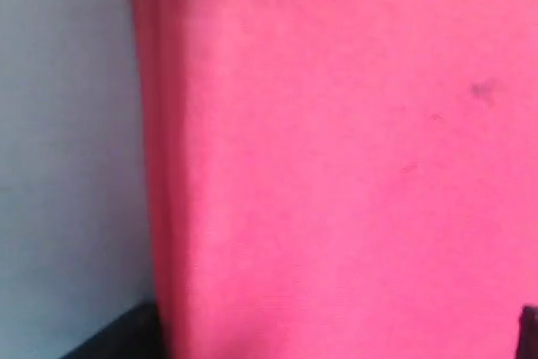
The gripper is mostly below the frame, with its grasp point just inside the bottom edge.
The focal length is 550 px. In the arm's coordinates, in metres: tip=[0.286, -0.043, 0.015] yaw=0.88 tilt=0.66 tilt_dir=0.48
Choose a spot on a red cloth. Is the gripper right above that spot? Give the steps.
Red cloth: pixel (411, 145)
Going straight down, the gripper lands at: (292, 280)
Gap right in the image ~ 0.040 m
Gap up in the image ~ 0.024 m
Image right, in the arm's axes = (cos(yaw), sin(yaw)) = (cos(0.88), sin(0.88)) = (0.637, 0.771)
Image up, in the arm's axes = (-sin(yaw), cos(yaw)) = (-0.771, 0.637)
Move = gap right * image right + gap up * image up = 0.040 * (0.637, 0.771) + 0.024 * (-0.771, 0.637) = (0.007, 0.046) m
Goal = tip + move = (0.286, -0.043) + (0.007, 0.046) = (0.293, 0.003) m
Distance to move = sqrt(0.007**2 + 0.046**2) = 0.047 m
Lined up (within 0.02 m)? 0.047 >= 0.02, so no
